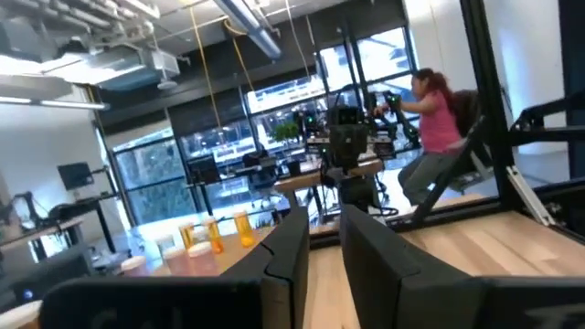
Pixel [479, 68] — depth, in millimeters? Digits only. 677
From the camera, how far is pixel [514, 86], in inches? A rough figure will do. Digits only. 146
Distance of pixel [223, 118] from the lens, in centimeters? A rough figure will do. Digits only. 464
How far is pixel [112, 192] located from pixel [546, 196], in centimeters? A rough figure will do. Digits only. 479
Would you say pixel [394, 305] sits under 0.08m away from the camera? Yes.
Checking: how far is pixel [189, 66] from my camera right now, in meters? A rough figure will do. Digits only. 4.60
